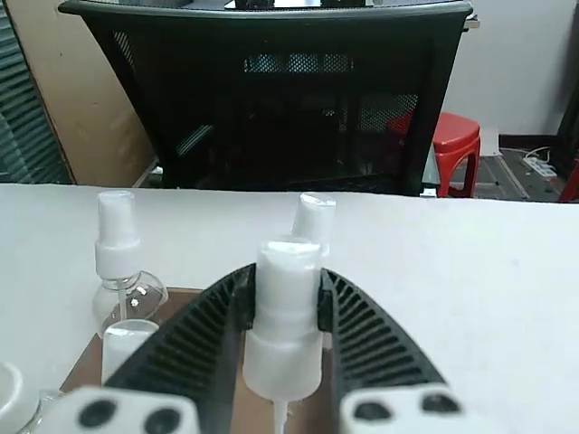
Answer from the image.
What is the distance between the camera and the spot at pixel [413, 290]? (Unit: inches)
14.3 inches

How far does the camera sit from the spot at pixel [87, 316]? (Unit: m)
0.348 metres

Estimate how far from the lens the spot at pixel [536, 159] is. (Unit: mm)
1945 millimetres

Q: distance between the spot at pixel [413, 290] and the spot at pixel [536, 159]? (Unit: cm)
191.7 centimetres

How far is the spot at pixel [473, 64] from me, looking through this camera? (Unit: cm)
188.0 centimetres

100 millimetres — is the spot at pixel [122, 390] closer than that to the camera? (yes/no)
Yes

